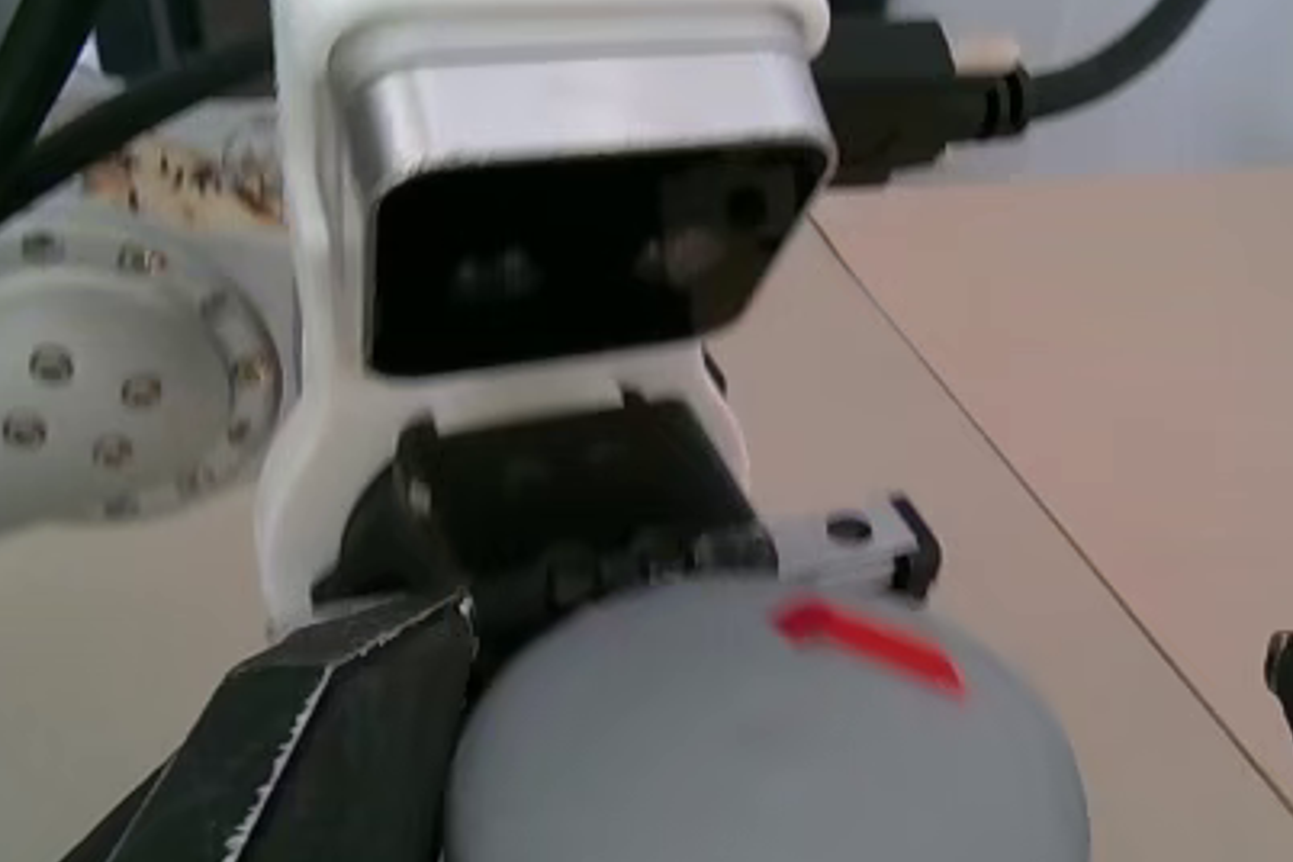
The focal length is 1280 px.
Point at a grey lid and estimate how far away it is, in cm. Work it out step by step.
Pixel: (744, 841)
Opposite edges: (452, 807), (1085, 837)
Size in pixels = √((1085 - 452)² + (837 - 807)²) = 634 px
Real size ≈ 4.4 cm
Depth = focal length · real size / size in pixels = 1280 · 4.4 / 634 = 8.9 cm
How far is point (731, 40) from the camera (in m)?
0.10
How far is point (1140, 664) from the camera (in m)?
0.41
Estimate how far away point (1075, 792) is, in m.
0.09
